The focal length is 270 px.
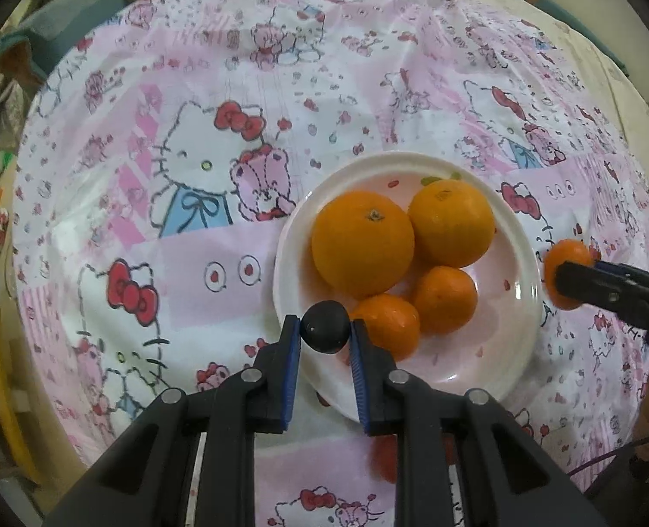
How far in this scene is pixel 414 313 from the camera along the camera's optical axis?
0.456ft

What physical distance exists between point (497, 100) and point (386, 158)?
21.5cm

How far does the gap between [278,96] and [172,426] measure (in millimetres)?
241

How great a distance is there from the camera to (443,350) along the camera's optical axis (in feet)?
0.545

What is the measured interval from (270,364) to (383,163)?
158 millimetres

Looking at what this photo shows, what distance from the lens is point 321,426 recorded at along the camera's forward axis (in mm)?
138

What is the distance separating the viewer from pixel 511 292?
0.558 ft

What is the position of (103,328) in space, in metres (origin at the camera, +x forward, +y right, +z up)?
(0.128, -0.147, -0.044)

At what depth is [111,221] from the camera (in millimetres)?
144

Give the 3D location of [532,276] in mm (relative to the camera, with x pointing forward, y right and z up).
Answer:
(162, 163, -11)

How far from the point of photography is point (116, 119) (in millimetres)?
162

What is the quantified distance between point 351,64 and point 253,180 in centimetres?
17.5

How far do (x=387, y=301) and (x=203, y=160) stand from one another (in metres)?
0.164

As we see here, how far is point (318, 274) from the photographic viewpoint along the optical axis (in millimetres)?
163

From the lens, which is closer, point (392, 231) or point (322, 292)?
point (392, 231)

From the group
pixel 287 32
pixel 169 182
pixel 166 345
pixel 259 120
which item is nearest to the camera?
pixel 166 345

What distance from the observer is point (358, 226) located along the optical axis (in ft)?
0.441

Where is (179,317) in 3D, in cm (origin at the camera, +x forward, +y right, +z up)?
(14.1, -8.7, -3.3)

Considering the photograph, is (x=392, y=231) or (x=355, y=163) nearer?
(x=392, y=231)

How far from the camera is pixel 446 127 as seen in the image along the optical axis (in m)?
0.213

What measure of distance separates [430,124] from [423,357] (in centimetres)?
20.4

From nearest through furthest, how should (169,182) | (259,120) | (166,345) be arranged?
(166,345) < (169,182) < (259,120)
